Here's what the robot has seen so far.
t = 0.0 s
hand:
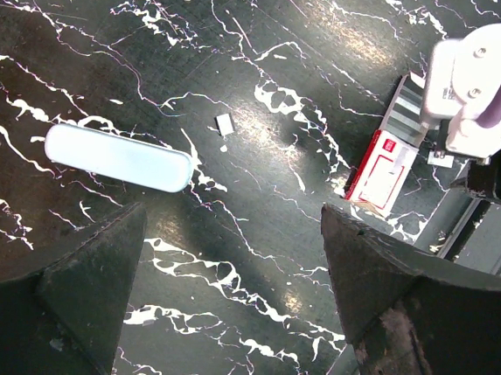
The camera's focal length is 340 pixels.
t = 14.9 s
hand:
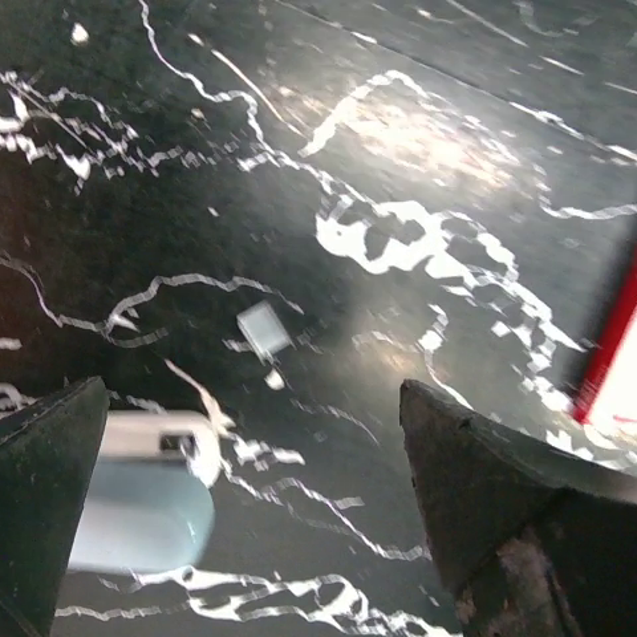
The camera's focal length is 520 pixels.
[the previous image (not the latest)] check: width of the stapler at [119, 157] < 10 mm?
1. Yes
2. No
2
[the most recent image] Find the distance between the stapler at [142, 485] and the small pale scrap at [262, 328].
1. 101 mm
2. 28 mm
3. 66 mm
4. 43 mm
3
